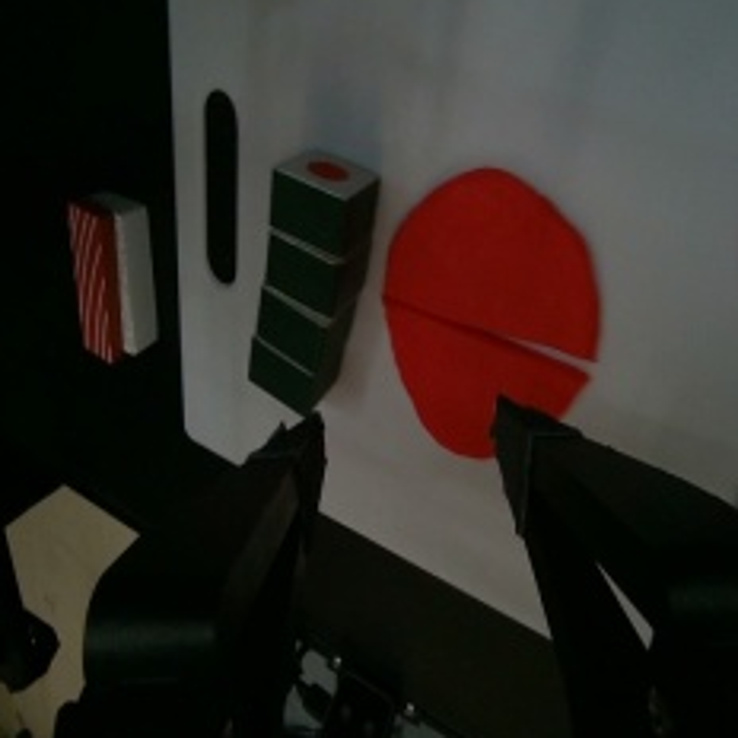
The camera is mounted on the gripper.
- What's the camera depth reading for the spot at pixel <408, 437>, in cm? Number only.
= 26.4
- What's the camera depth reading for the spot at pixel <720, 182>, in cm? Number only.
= 16.9
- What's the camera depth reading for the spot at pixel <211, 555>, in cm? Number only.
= 8.0
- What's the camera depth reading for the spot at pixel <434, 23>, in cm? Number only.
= 19.6
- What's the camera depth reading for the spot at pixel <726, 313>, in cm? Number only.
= 18.2
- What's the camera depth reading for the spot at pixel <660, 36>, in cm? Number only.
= 16.3
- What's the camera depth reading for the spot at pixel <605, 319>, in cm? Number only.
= 20.2
